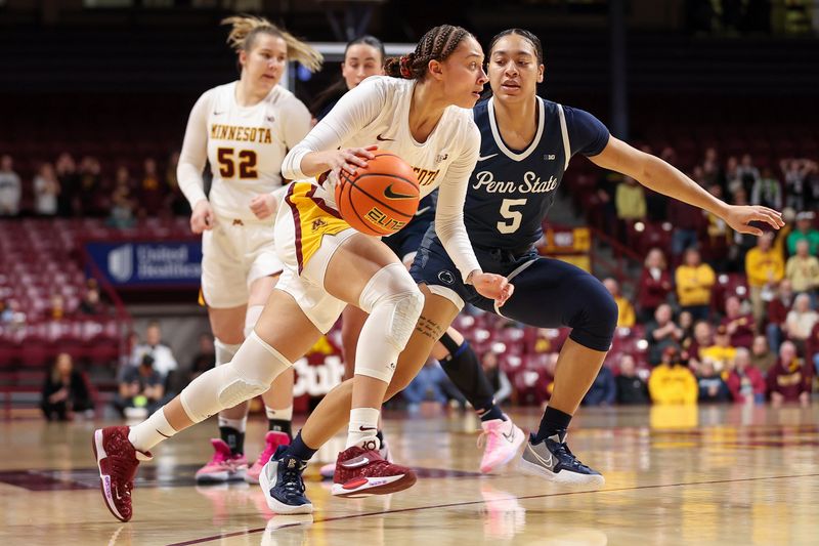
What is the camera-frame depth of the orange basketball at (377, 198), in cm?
434.8
